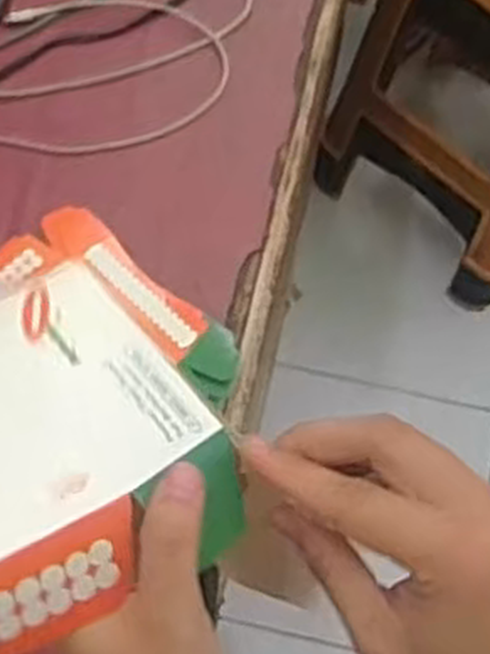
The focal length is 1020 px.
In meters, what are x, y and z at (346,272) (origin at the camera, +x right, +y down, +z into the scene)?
(0.174, -0.092, 1.791)

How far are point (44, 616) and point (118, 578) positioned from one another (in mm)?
26

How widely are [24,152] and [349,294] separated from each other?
42.84 inches

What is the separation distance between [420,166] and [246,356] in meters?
0.88

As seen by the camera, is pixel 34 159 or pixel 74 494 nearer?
pixel 74 494

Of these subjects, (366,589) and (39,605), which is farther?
(366,589)

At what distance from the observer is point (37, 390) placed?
1.077ft

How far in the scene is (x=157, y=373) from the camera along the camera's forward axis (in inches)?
13.59

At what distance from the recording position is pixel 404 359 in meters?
1.79

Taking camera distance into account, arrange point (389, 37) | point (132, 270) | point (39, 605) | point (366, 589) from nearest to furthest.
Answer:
1. point (39, 605)
2. point (366, 589)
3. point (132, 270)
4. point (389, 37)

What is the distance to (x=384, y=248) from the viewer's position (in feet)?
5.80

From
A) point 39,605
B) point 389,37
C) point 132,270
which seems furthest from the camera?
point 389,37

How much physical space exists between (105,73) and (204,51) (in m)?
0.08

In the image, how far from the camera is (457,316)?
5.665ft

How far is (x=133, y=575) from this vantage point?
0.30 metres

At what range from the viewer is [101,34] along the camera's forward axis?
0.81 meters

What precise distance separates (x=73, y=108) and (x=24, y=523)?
1.795ft

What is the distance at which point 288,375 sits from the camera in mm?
1692

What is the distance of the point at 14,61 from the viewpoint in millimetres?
805

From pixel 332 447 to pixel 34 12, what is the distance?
61.3cm

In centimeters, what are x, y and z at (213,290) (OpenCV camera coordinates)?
(-2.3, -2.5, 72.2)

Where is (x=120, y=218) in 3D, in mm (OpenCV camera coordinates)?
(-91, -78, 747)

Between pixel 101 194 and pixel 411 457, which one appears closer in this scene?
pixel 411 457
